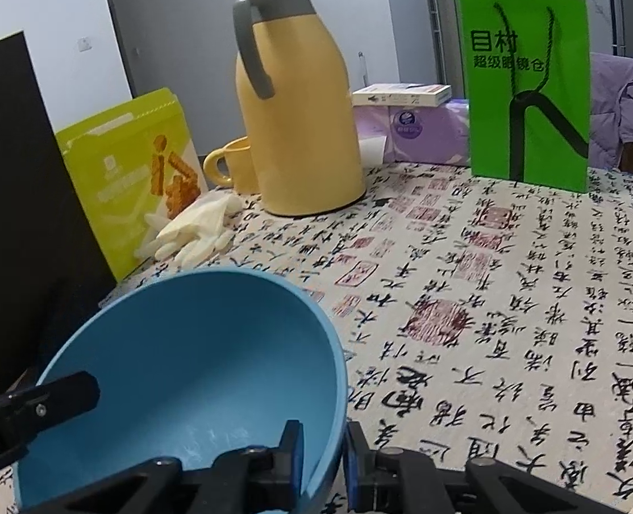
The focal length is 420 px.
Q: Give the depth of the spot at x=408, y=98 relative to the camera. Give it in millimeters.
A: 604 mm, roughly.
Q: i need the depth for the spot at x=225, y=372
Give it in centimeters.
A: I'd say 19.9 cm.
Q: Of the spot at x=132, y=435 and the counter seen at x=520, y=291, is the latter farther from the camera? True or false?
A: True.
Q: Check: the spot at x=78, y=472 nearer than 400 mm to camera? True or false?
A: True.
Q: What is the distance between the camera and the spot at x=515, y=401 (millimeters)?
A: 243 mm, roughly.
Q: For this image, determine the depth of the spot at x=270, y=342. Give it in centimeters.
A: The depth is 18.8 cm.
